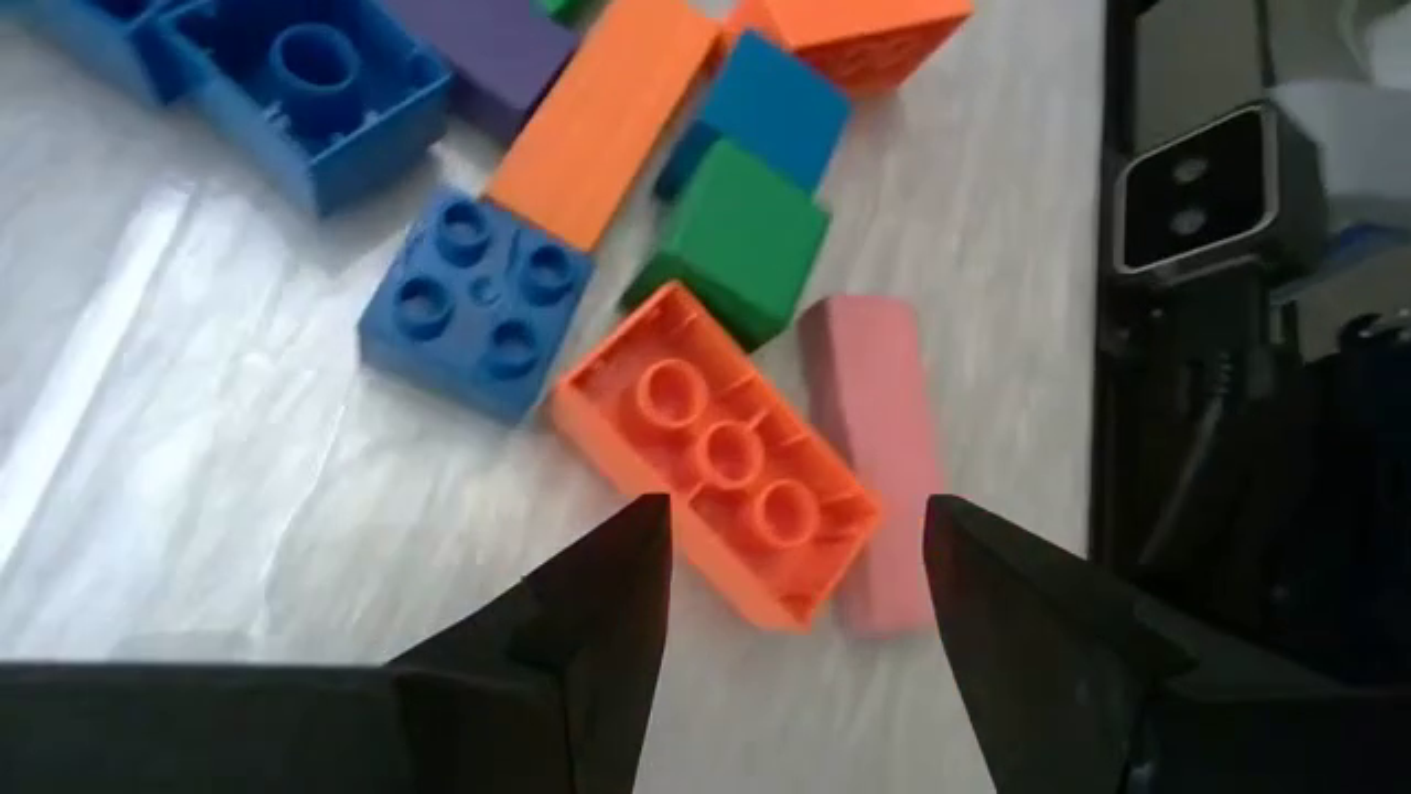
<question>A crop window is centered on the pink block at [860, 334]. To re-center it on the long orange block at [580, 151], which way should it slide, left or right?
[a] right
[b] left</question>
<answer>b</answer>
<question>If the image were flipped only top to bottom, which side of the small blue block at [320, 87] would the long orange block at [580, 151] be on, left or right?
[a] right
[b] left</question>
<answer>a</answer>
<question>If the blue square block at [468, 316] started tipping sideways toward the pink block at [860, 334], which side of the blue square block at [468, 316], right or left as the camera sees it, would need a brace?
[a] right
[b] left</question>
<answer>a</answer>
